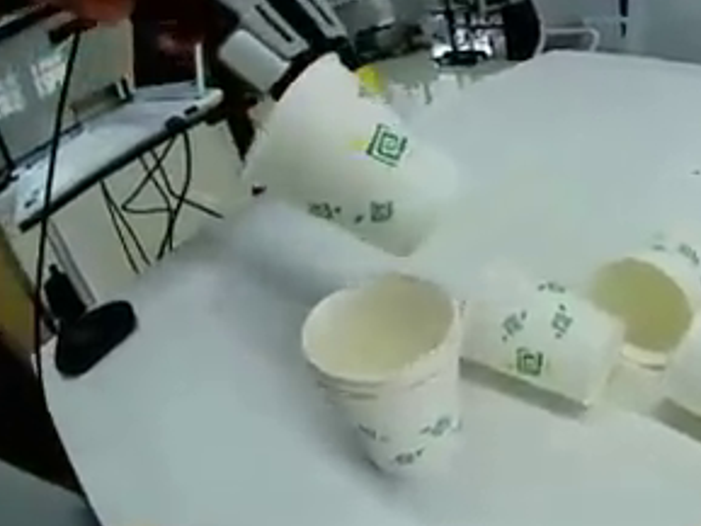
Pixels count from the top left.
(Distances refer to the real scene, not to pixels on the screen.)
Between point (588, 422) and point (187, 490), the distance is 24.9 centimeters.
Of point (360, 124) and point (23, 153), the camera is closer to point (360, 124).
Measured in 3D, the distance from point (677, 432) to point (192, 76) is 55.1 centimeters.
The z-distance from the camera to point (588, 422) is 25.5 centimeters.
